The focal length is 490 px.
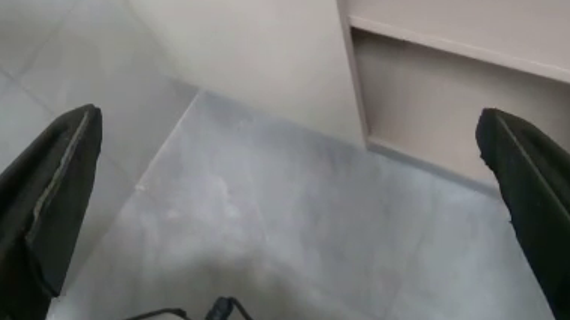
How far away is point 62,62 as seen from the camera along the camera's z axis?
0.669m

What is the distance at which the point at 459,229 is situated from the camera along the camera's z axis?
860mm

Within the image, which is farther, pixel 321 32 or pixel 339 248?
pixel 339 248

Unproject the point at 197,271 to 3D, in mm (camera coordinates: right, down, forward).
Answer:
(-165, 209, 932)

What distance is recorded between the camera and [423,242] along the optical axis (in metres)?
0.864

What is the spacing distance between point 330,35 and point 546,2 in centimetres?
21.7

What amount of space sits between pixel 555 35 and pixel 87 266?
91.1 centimetres

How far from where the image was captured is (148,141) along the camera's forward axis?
100.1cm

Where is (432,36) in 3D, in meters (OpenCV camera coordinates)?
(0.153, -0.129, 0.511)

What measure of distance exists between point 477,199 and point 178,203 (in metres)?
0.567

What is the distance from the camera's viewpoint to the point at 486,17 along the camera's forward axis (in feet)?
1.651

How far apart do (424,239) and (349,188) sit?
0.525 feet

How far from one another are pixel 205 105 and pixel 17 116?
0.447m

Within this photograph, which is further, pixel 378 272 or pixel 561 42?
pixel 378 272

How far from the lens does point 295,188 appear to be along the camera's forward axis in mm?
952

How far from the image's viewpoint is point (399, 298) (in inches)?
32.82

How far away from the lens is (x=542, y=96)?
69.8 centimetres

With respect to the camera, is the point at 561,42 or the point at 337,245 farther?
the point at 337,245

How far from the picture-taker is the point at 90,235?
96.7cm

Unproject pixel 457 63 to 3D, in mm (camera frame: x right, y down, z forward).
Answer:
(264, -149, 756)

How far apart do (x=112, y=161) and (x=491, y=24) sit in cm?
71.7
